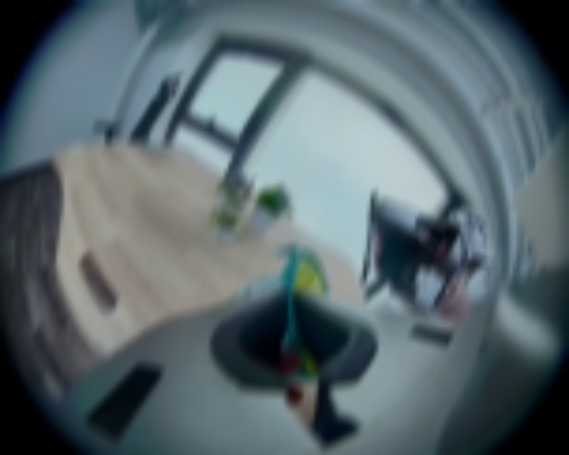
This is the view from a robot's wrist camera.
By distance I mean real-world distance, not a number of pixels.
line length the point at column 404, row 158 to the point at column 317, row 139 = 27.1 inches
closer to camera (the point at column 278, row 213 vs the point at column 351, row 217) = The point at column 278, row 213
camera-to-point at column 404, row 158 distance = 30.4 inches
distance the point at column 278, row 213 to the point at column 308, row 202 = 25.7 inches
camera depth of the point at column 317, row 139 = 34.2 inches
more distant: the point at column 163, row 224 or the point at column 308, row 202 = The point at column 308, row 202
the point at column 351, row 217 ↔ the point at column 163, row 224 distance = 43.6 inches
